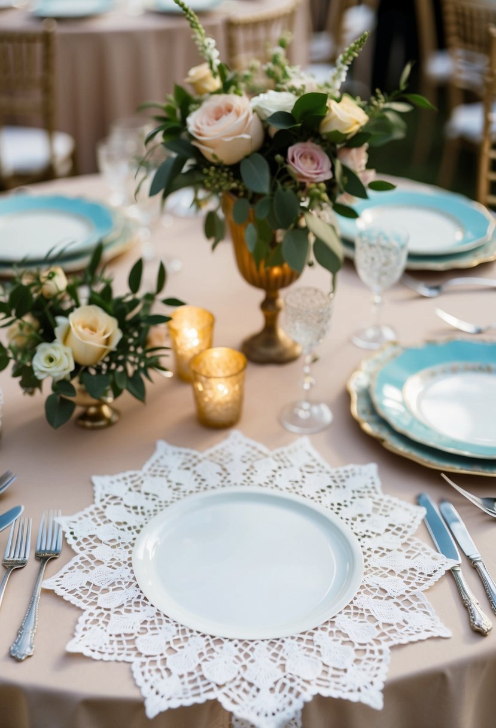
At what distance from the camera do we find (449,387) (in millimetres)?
1233

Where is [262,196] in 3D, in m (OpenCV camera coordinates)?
(0.02, -0.26, 1.15)

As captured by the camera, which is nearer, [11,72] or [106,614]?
[106,614]

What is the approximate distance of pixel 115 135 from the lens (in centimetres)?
170

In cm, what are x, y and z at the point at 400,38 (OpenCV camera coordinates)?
(122, -260, 599)

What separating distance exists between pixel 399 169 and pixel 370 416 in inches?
147

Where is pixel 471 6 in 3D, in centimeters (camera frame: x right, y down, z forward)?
(107, -172, 360)

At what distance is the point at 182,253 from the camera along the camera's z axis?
5.50ft

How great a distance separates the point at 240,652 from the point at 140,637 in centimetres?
11

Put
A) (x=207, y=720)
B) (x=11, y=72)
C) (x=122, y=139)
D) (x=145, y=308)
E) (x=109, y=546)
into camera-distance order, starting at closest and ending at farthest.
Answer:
(x=207, y=720) < (x=109, y=546) < (x=145, y=308) < (x=122, y=139) < (x=11, y=72)

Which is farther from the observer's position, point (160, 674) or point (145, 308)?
point (145, 308)

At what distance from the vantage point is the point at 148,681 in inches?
30.0

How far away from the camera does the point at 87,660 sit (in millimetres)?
792

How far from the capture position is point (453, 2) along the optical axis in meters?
3.70

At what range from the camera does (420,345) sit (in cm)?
130

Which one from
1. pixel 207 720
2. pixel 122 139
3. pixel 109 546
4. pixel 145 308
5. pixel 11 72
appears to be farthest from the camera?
pixel 11 72

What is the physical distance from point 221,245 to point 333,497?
2.78 feet

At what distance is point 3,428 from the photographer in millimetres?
1177

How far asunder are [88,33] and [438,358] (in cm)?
261

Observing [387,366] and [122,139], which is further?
[122,139]

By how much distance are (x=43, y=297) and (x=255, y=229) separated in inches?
13.3

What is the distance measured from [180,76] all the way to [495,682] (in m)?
3.08

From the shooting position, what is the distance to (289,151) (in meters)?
1.07
